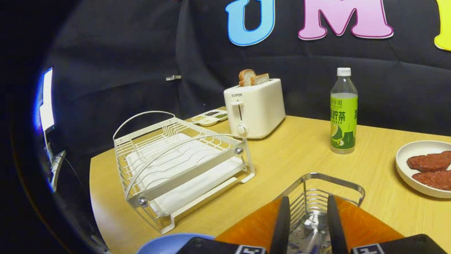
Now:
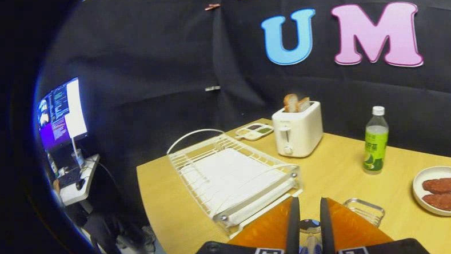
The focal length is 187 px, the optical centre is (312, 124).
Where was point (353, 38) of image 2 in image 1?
[318, 13]
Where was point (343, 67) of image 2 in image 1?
[307, 43]
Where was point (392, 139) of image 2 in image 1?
[363, 115]
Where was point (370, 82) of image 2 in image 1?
[337, 56]
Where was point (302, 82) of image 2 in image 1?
[263, 62]
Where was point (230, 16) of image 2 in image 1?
[197, 4]
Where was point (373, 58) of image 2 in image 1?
[339, 31]
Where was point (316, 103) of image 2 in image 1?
[276, 80]
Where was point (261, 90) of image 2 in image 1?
[222, 76]
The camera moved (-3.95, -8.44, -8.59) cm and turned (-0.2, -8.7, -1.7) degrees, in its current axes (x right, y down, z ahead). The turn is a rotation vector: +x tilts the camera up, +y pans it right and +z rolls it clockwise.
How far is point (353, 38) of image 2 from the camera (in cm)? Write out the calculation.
Match in image 1: (318, 13)
Lens distortion: too large to triangulate
Depth by eye ≈ 65.3 cm
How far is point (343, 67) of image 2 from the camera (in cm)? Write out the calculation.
Match in image 1: (307, 43)
Lens distortion: too large to triangulate
Depth by eye ≈ 72.5 cm
